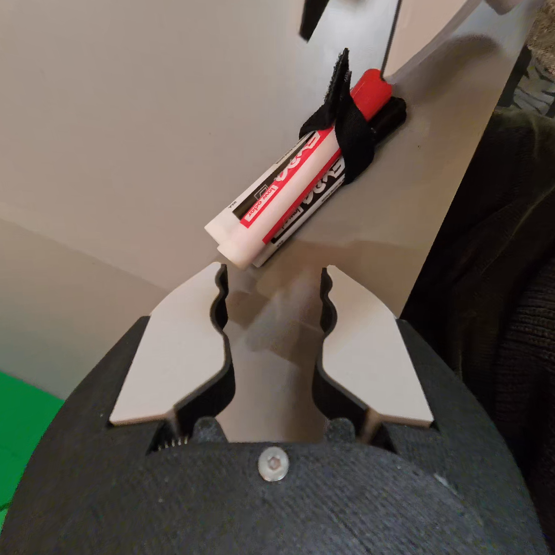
For this image, determine the depth of the black hook-and-loop strap located at [347, 125]. In mm, please. Answer: 126 mm
How far does the camera sit from the grey table located at [103, 112]? In mm, please. Answer: 172 mm
Depth reading at the point at [48, 413]? In mm, please. Answer: 141 mm
So how far away from us is the point at [11, 59] in this picture? In mm, please. Answer: 177 mm
How far is the point at [495, 253] from me, looking through this camera? In mm, please. Answer: 212 mm
The black hook-and-loop strap located at [347, 125] is how far from the grey table located at [103, 112]? In mm, please. Answer: 157 mm
ok so the point at [50, 233] and the point at [489, 355], which one is further away from the camera in this shot Answer: The point at [489, 355]
distance from the point at [48, 413] to the point at [489, 355]? In mm, please. Answer: 293 mm
